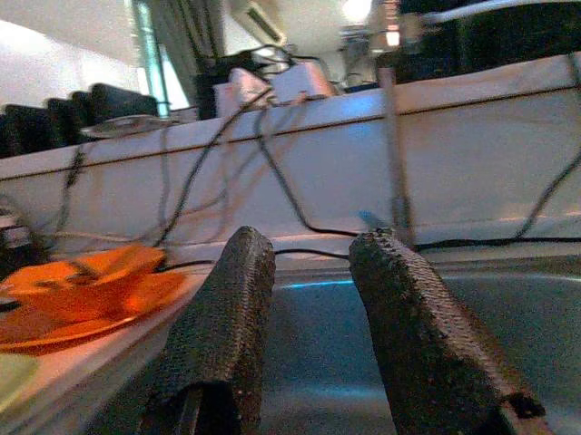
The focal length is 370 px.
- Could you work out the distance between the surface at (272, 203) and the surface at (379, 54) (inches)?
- Looks like 12.5 inches.
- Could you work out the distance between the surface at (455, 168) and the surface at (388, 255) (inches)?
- Looks like 18.0 inches.
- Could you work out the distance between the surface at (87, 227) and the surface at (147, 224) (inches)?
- Looks like 5.4 inches.
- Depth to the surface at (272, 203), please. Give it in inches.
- The surface at (272, 203) sits about 22.2 inches away.
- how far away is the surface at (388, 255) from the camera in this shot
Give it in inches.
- Somewhere near 3.3 inches.
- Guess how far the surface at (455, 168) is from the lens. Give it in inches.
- Maybe 19.3 inches.
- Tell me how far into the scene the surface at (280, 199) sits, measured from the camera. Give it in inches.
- Somewhere near 22.1 inches.
